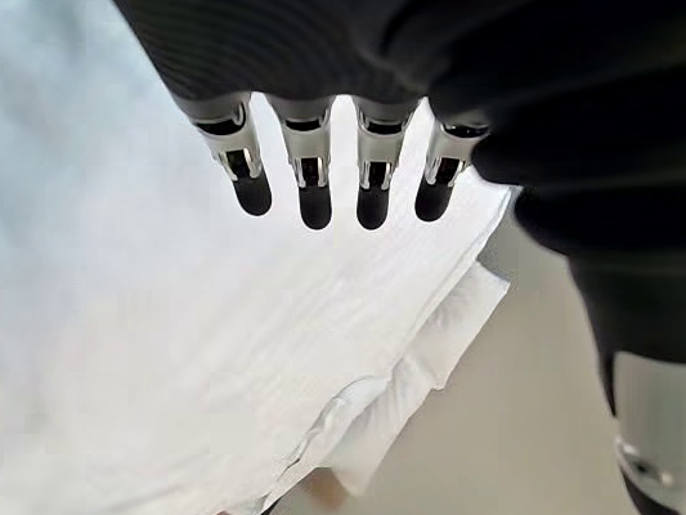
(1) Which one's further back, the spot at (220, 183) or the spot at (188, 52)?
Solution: spot at (220, 183)
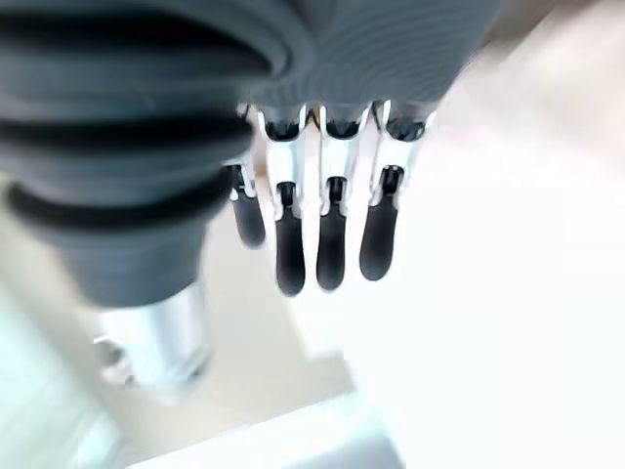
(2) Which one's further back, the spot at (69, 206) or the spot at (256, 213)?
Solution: spot at (256, 213)
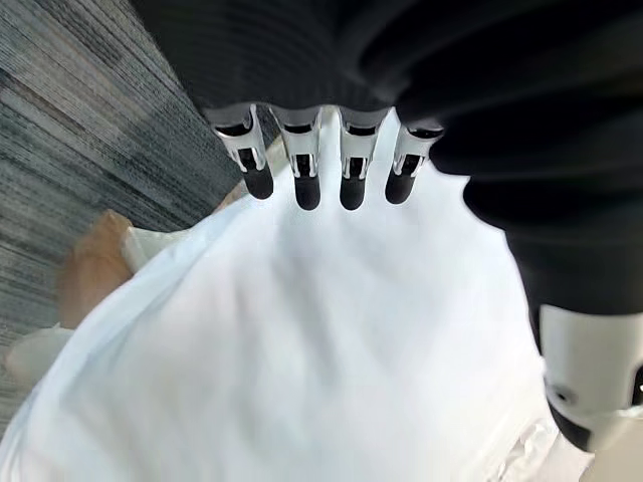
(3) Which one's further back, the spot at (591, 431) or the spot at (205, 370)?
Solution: spot at (205, 370)
